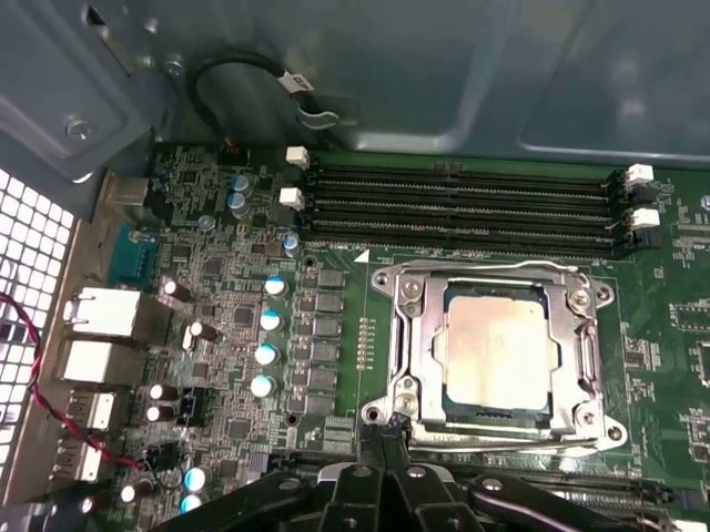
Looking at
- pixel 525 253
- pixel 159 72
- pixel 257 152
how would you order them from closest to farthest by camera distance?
pixel 159 72 < pixel 525 253 < pixel 257 152

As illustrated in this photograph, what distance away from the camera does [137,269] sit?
0.191m

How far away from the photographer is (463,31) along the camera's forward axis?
0.473ft

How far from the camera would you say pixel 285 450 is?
0.567 feet

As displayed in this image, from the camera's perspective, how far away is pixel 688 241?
194mm

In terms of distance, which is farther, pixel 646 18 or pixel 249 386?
pixel 249 386

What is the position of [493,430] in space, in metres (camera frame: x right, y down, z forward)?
(0.054, 0.062, 0.171)

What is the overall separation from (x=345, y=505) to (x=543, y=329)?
123 mm

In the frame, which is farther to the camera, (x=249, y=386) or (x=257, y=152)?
(x=257, y=152)

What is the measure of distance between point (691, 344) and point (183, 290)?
8.45 inches

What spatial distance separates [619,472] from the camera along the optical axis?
167 millimetres

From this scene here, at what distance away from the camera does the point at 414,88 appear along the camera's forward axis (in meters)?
0.172

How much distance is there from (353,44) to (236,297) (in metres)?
0.112

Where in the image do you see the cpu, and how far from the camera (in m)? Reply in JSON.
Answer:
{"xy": [493, 355], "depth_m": 0.174}

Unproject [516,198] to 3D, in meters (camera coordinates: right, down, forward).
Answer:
(0.073, -0.033, 0.198)

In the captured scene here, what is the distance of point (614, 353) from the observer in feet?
0.592

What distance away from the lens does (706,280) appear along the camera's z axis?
0.617 ft
